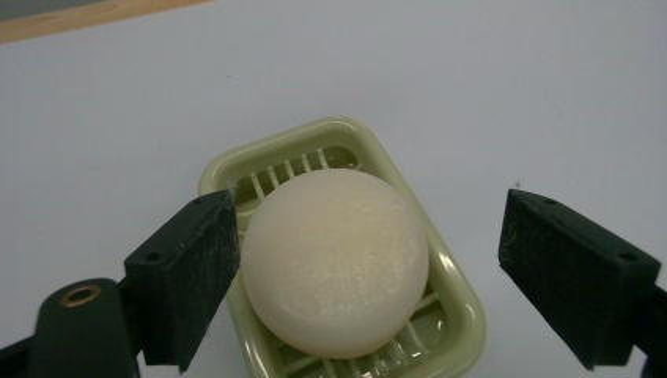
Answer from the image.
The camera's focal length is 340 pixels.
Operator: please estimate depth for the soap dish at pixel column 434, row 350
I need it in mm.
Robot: 123 millimeters or so.
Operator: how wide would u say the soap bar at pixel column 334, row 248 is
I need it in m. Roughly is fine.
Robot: 0.06 meters
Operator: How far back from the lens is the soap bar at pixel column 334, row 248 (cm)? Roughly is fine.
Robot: The soap bar at pixel column 334, row 248 sits about 12 centimeters away.
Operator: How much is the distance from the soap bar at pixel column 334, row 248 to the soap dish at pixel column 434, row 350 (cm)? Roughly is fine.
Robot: Somewhere around 5 centimeters.
